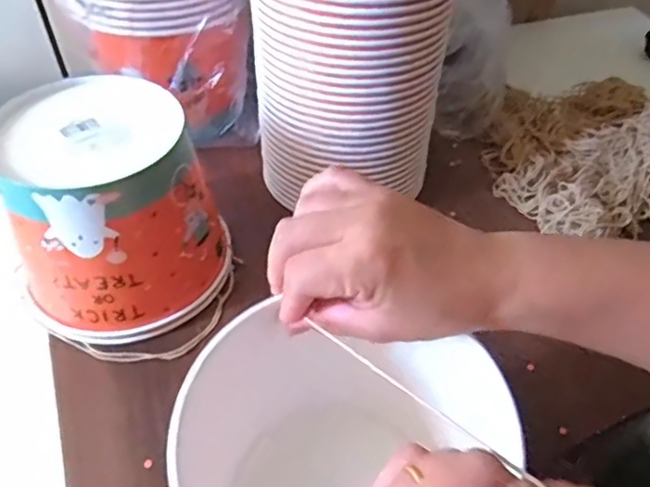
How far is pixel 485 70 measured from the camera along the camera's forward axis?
744mm

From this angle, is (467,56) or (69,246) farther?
(467,56)

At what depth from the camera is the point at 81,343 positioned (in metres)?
0.47

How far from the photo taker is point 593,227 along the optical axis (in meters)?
0.52

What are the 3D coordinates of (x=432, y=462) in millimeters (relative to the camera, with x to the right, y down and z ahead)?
(35, 72, 189)

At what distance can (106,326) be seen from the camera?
462mm

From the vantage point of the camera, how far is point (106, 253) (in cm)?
42.0

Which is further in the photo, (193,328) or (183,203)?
(193,328)

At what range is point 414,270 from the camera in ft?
0.85

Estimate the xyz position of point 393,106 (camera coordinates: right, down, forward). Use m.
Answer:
(0.065, -0.127, 0.541)

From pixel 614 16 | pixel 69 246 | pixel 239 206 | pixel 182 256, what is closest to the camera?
pixel 69 246

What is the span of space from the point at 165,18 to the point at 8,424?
34.8cm

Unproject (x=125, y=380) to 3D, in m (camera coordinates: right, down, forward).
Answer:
(-0.146, 0.102, 0.453)

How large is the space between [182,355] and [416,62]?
0.31 metres

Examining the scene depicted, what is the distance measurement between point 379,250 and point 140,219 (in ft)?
0.72

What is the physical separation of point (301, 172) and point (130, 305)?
0.21 meters

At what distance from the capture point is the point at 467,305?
0.28 meters

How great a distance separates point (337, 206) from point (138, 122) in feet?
0.70

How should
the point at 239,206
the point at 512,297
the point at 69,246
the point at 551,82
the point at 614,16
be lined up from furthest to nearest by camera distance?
the point at 614,16
the point at 551,82
the point at 239,206
the point at 69,246
the point at 512,297

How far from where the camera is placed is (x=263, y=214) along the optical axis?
59.8 cm

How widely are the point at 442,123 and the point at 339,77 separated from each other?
199 millimetres

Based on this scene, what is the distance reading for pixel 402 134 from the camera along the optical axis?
565 millimetres
